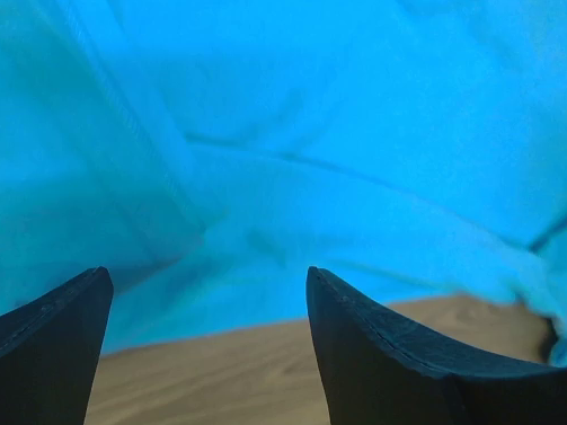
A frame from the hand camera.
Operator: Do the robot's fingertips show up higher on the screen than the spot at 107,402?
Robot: Yes.
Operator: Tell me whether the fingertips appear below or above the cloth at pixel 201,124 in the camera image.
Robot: The fingertips appear below the cloth at pixel 201,124 in the camera image.
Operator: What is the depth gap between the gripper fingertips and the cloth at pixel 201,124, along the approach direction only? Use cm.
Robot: 6.5 centimeters in the pointing direction.
